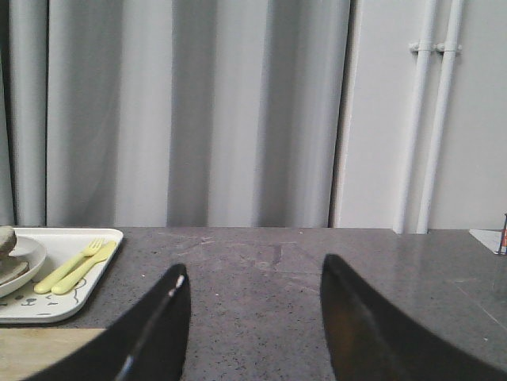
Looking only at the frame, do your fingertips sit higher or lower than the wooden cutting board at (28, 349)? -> Higher.
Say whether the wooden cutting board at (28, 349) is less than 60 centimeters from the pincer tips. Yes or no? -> Yes.
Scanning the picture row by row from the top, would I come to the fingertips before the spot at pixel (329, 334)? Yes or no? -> Yes.
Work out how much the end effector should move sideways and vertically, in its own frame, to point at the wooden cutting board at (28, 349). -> Left 21.9 centimeters, down 21.4 centimeters.
